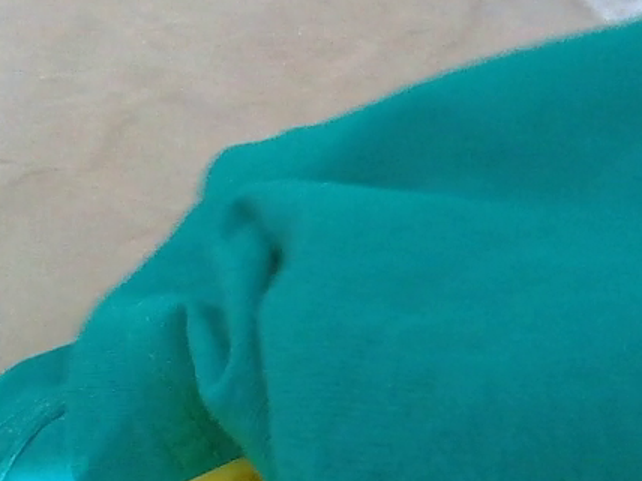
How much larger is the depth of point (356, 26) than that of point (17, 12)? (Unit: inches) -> around 2.7 inches
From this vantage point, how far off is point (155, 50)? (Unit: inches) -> around 13.6 inches
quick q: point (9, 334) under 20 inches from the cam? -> yes
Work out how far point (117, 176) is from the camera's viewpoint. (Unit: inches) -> around 11.8 inches
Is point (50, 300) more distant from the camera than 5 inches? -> yes
